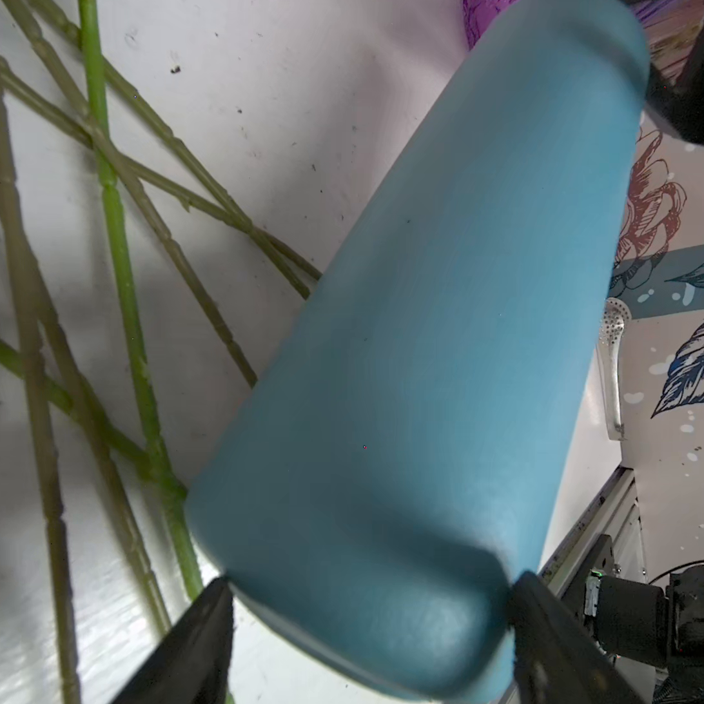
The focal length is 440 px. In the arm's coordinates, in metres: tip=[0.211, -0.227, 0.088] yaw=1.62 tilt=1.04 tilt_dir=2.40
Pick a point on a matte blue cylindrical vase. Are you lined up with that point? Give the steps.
Matte blue cylindrical vase: pixel (369, 503)
Going straight down, the gripper lands at: (365, 596)
Gap right in the picture ≈ -0.006 m
Gap up in the picture ≈ 0.019 m
Picture right, in the arm's axes = (cos(yaw), sin(yaw)) = (cos(1.62), sin(1.62)) = (-0.049, 0.999)
Picture up, in the arm's axes = (-sin(yaw), cos(yaw)) = (-0.999, -0.049)
Move = gap right · picture right + gap up · picture up = -0.006 · (-0.049, 0.999) + 0.019 · (-0.999, -0.049) = (-0.019, -0.007) m
Target = tip + move = (0.211, -0.227) + (-0.019, -0.007) = (0.192, -0.234) m
Distance to move = √((-0.019)² + (-0.007)²) = 0.02025 m
Lined up (within 0.02 m)? 0.02025 ≥ 0.02, so no
